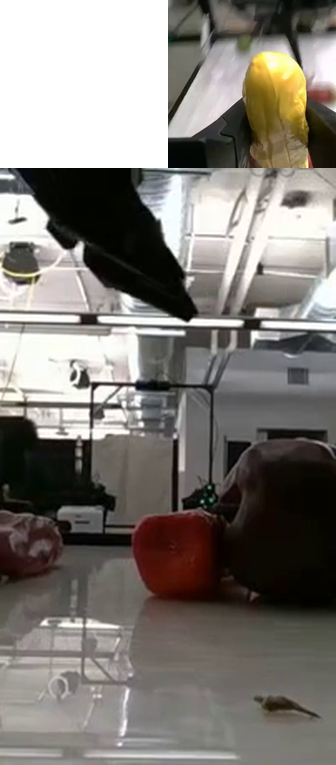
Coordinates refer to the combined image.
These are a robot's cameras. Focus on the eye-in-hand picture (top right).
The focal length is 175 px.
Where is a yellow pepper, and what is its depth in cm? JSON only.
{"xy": [275, 104], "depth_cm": 7.3}
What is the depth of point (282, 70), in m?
0.074
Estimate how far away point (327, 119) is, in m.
0.072
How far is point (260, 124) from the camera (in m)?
0.078
